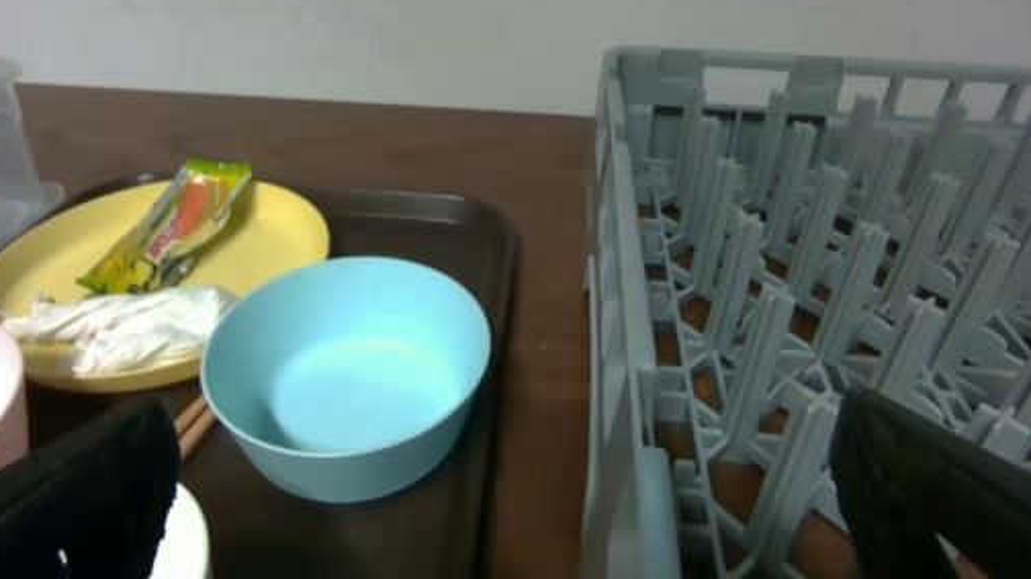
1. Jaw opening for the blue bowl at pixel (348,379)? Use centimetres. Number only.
11.6
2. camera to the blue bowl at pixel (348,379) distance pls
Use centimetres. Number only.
31.9
